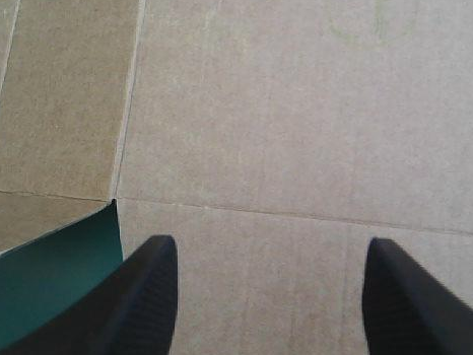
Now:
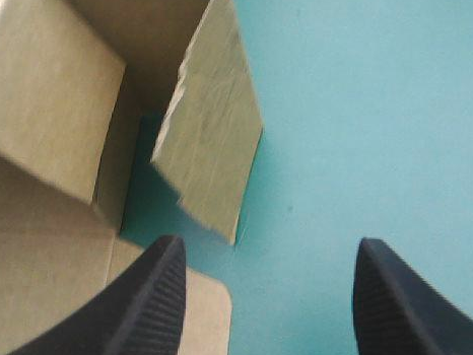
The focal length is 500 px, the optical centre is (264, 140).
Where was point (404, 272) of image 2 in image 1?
on the gripper
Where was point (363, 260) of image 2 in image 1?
on the gripper
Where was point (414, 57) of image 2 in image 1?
out of view
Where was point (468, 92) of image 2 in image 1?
out of view
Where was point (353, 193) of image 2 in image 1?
out of view
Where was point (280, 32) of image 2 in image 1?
out of view
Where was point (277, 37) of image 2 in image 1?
out of view
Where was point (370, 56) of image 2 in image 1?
out of view
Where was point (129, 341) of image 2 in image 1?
on the gripper
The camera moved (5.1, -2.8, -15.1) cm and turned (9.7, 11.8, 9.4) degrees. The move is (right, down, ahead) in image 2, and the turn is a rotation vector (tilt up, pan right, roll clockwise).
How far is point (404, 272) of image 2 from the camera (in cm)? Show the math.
Same point in image 1: it moves with the camera, so can't triangulate
Depth by eye ≈ 10.1 cm
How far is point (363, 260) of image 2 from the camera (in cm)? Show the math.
Same point in image 1: it moves with the camera, so can't triangulate
Depth by eye ≈ 11.1 cm
